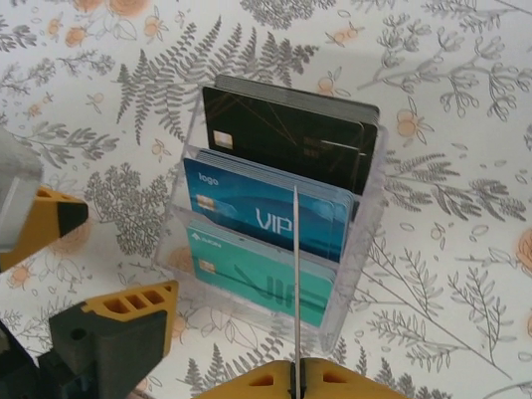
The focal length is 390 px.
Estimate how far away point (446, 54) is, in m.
0.241
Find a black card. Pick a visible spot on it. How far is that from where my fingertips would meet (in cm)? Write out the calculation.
Where the fingertips would meet: pixel (298, 380), depth ≈ 9.4 cm
Black card: pixel (305, 143), depth ≈ 18.5 cm
Forward = object depth - fingertip depth = 18.5 - 9.4 = 9.1 cm
Right of the fingertips ≈ 0.4 cm
Down from the fingertips ≈ -7.9 cm
Distance = √(forward² + right² + down²) = √(9.1² + 0.4² + (-7.9)²) = 12.1 cm
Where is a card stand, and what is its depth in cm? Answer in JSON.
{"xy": [172, 256], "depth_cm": 26.8}
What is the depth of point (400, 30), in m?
0.251
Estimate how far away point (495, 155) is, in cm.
22.4
